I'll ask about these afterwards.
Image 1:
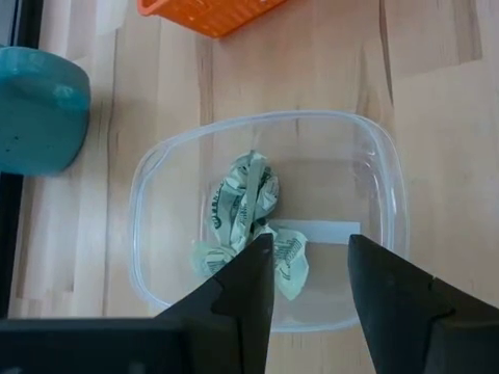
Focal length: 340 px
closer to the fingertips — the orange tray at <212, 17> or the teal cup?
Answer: the orange tray
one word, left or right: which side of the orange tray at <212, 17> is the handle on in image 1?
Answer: left
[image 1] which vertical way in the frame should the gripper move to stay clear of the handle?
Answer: down
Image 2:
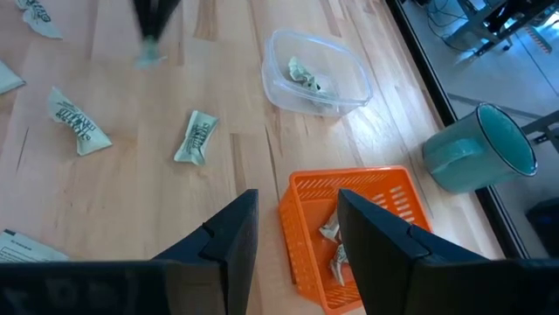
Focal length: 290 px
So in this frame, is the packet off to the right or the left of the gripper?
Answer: left
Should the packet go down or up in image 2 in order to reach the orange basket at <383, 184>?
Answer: down
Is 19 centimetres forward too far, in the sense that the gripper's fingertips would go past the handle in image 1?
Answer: yes
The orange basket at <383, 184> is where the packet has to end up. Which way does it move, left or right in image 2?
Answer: right
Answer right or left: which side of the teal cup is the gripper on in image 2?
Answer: left
